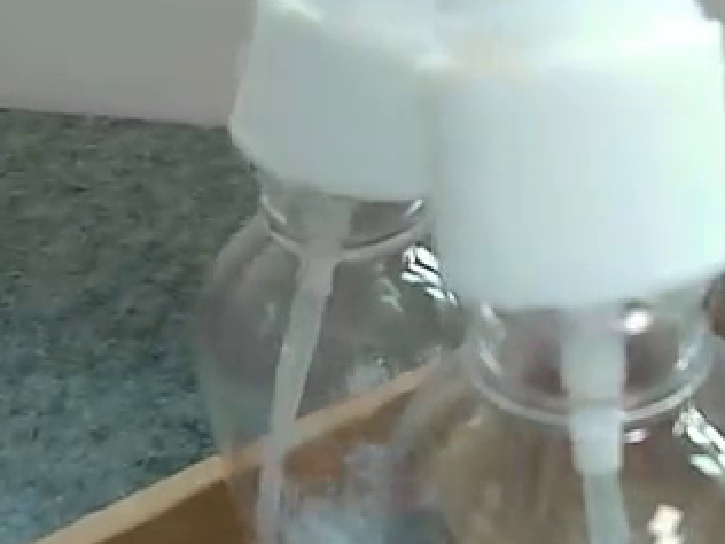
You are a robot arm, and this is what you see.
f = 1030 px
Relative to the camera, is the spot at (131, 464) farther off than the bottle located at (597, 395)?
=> Yes
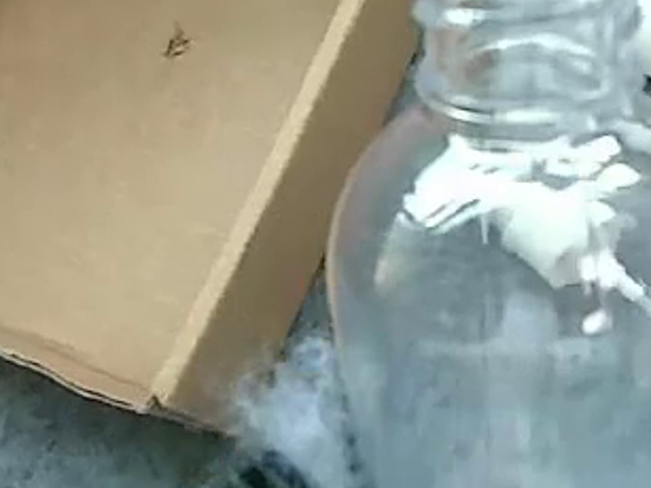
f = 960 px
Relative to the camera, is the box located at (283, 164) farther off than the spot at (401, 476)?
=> Yes
